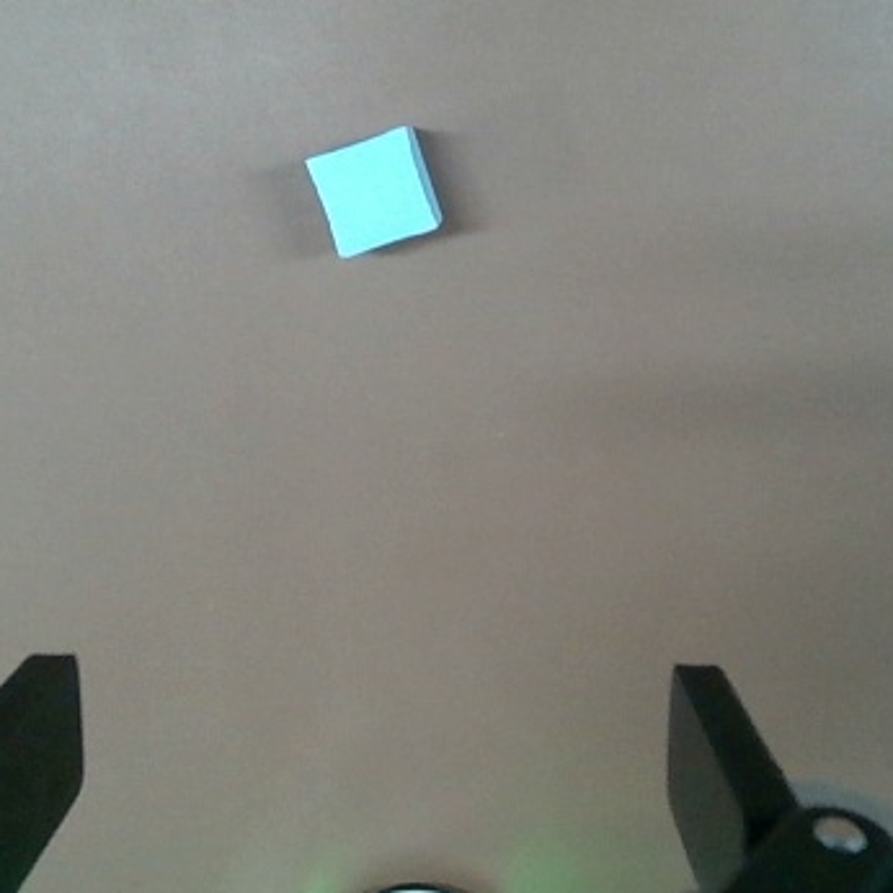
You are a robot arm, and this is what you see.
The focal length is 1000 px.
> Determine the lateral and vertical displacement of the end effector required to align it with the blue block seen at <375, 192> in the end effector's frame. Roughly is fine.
3 centimetres to the left, 11 centimetres up
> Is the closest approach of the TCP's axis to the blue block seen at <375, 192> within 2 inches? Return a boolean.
False
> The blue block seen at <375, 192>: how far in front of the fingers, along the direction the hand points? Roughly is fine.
41 centimetres
